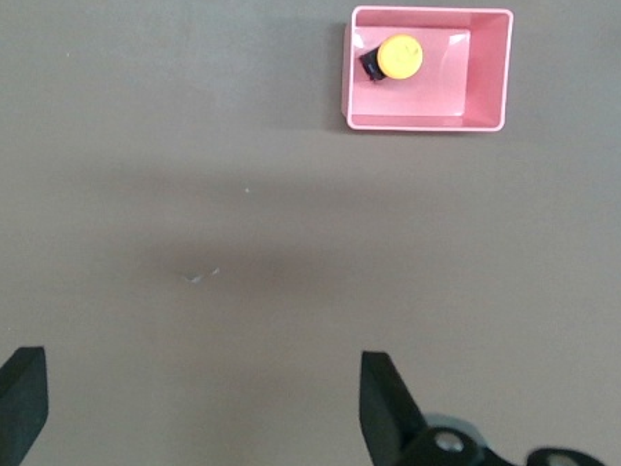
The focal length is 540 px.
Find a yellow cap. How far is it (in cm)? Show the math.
Position in the image: (400, 54)
Edge pixels: (377, 57), (421, 57)
Span in pixels = 421 - 377 = 44 px
Real span: about 3.9 cm
Depth = focal length * real span / span in pixels = 540 * 3.9 / 44 = 47.9 cm
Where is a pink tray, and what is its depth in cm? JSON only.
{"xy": [456, 93], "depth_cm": 54.9}
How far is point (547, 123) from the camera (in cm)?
55.6
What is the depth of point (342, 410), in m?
0.602
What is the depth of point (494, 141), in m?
0.558
